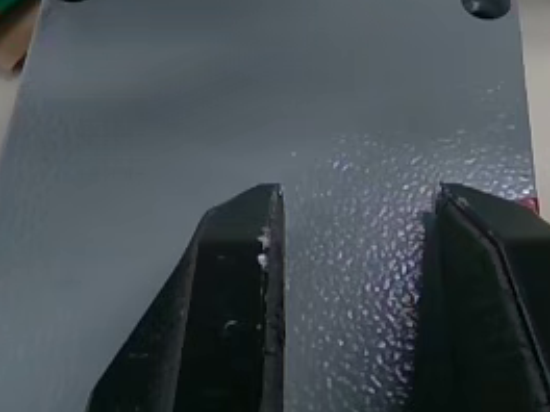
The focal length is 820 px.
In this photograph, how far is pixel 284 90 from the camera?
0.110 m

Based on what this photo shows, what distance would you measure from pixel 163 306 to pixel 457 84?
0.182 feet

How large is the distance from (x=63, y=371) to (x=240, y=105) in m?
0.040

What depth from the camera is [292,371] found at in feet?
0.307

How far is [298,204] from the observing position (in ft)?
0.338

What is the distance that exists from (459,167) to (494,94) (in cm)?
1.3

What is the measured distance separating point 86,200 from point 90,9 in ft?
0.098

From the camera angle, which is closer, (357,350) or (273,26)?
(357,350)

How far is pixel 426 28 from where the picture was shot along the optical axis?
115mm

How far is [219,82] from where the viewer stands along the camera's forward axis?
0.363 feet

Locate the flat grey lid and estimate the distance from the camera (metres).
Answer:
[240, 86], 0.111 metres

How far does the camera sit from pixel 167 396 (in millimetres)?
66

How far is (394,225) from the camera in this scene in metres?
0.102

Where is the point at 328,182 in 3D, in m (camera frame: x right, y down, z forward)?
(0.007, -0.003, 0.104)

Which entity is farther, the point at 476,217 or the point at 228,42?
the point at 228,42

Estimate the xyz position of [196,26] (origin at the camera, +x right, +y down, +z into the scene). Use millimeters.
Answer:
(-11, -26, 115)

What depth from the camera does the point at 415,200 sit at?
0.338ft
